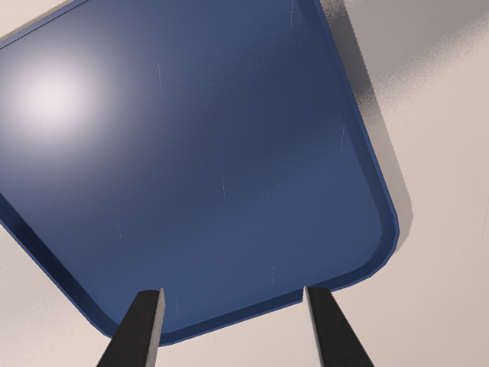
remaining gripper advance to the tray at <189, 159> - 16.9 centimetres
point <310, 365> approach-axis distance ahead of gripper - 16.5 centimetres
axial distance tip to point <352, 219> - 16.3 centimetres
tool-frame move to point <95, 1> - left 7.4 centimetres, up 5.2 centimetres and forward 17.1 centimetres
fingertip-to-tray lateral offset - left 2.9 centimetres
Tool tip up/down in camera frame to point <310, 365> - down
